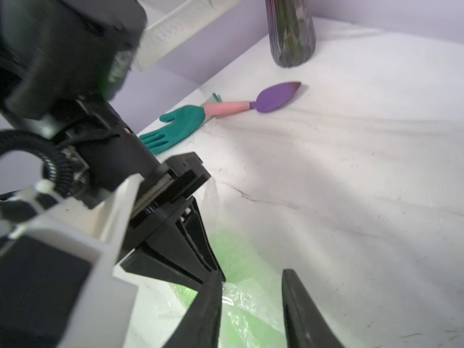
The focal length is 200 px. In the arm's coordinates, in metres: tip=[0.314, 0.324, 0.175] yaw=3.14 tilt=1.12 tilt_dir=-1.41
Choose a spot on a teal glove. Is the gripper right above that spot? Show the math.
Teal glove: pixel (178, 126)
Spot straight below the gripper: (296, 306)
Offset right in the picture ≈ -0.233 m
Offset up in the picture ≈ 0.343 m
Picture right, in the arm's axes = (cos(yaw), sin(yaw)) = (cos(3.14), sin(3.14)) = (-1.000, 0.002)
Picture up, in the arm's axes = (-sin(yaw), cos(yaw)) = (-0.002, -1.000)
Move = offset right × picture right + offset up × picture up = -0.233 × (-1.000, 0.002) + 0.343 × (-0.002, -1.000) = (0.232, -0.343) m
Goal = tip + move = (0.314, 0.324) + (0.232, -0.343) = (0.546, -0.019) m
Length of the move = √(0.232² + (-0.343)²) = 0.414 m
Lined up (within 0.02 m)? 0.414 ≥ 0.02, so no
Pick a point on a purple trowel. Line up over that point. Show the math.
Purple trowel: pixel (275, 96)
Spot straight below the gripper: (296, 306)
Offset right in the picture ≈ 0.006 m (as if seen from straight overhead; perspective puts the point's pixel left of the landing spot)
Offset up in the picture ≈ 0.346 m
Picture right, in the arm's axes = (cos(yaw), sin(yaw)) = (cos(3.14), sin(3.14)) = (-1.000, 0.002)
Picture up, in the arm's axes = (-sin(yaw), cos(yaw)) = (-0.002, -1.000)
Move = offset right × picture right + offset up × picture up = 0.006 × (-1.000, 0.002) + 0.346 × (-0.002, -1.000) = (-0.007, -0.346) m
Goal = tip + move = (0.314, 0.324) + (-0.007, -0.346) = (0.307, -0.022) m
Length of the move = √((-0.007)² + (-0.346)²) = 0.346 m
Lined up before the move (within 0.02 m)? 0.346 ≥ 0.02, so no
